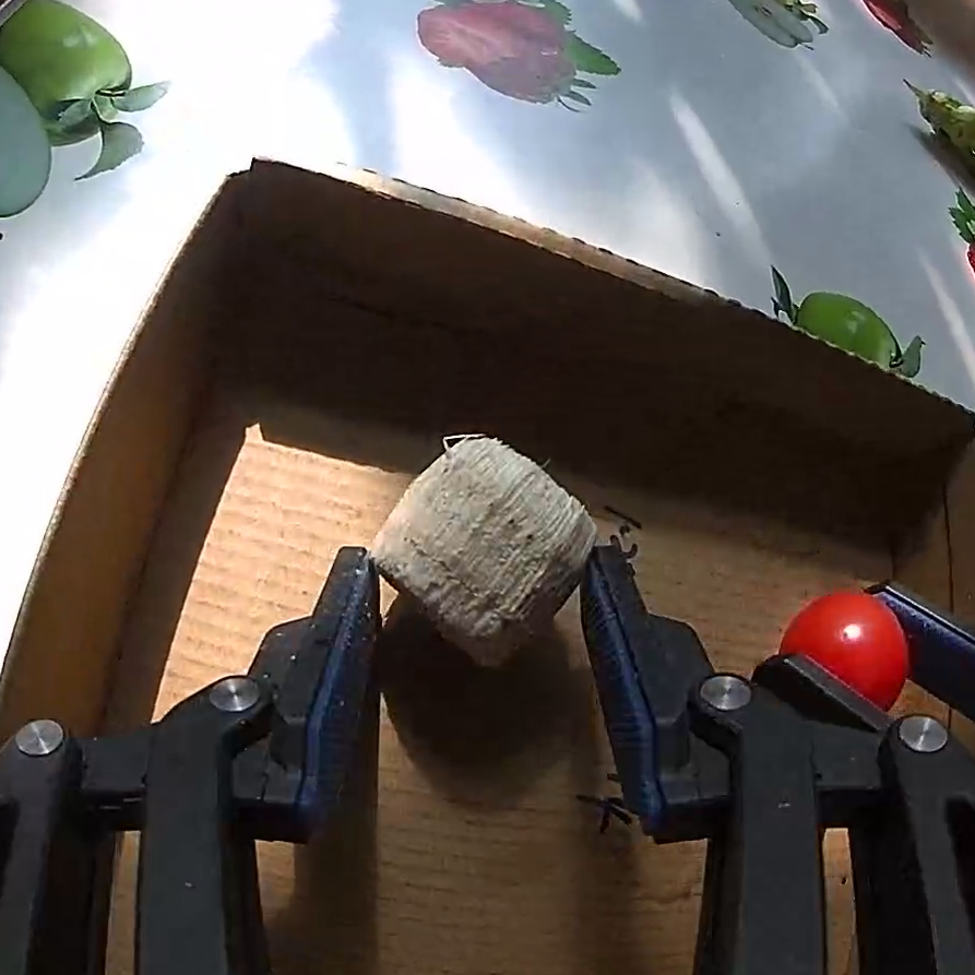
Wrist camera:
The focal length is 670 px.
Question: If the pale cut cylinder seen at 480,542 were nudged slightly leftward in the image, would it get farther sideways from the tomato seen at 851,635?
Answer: Yes.

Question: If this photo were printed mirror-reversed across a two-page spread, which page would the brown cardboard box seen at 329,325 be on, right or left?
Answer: Right.

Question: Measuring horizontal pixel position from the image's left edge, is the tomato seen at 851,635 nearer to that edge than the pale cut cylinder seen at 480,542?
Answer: No.

